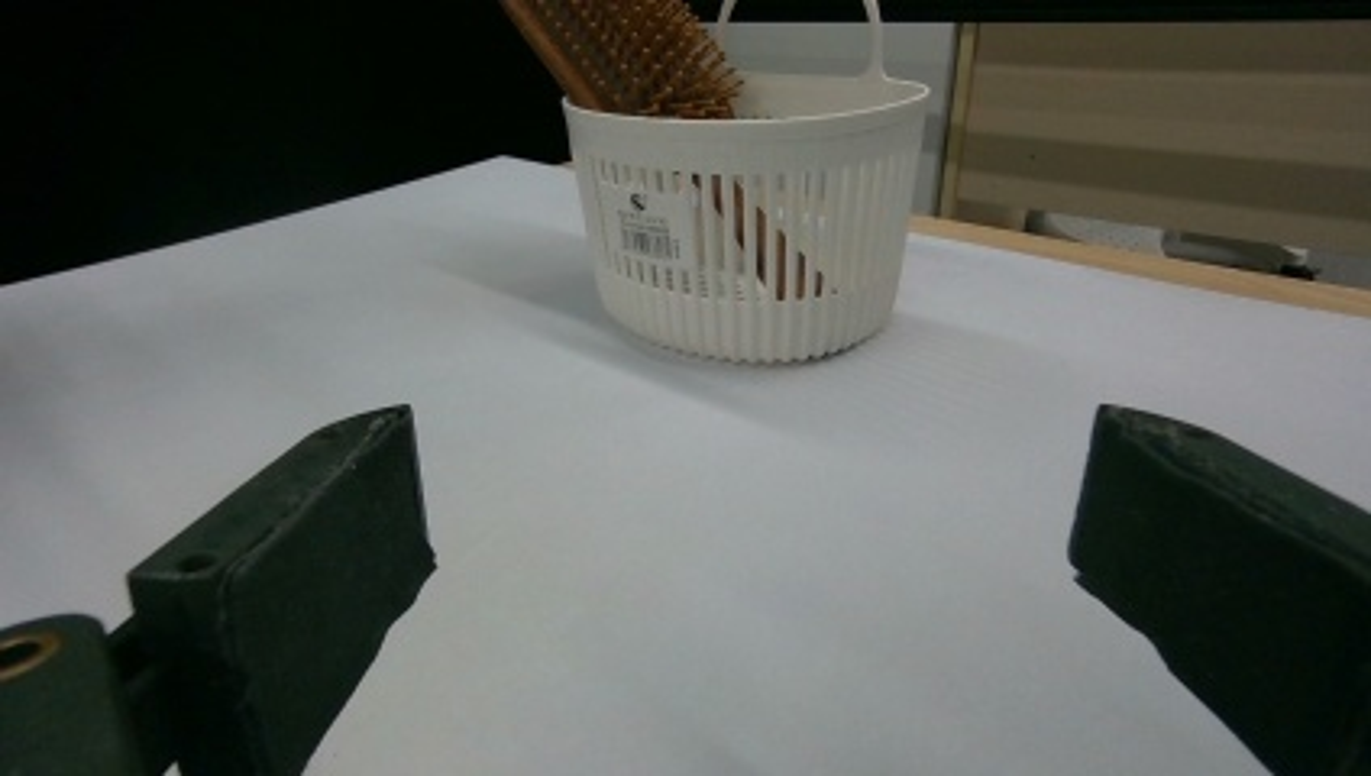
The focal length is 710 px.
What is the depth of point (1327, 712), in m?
0.063
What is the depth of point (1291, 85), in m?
1.046
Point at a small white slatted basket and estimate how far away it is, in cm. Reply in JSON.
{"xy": [751, 227], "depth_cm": 26.7}
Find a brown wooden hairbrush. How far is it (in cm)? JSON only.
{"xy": [638, 53], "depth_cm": 31.3}
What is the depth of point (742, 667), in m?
0.173
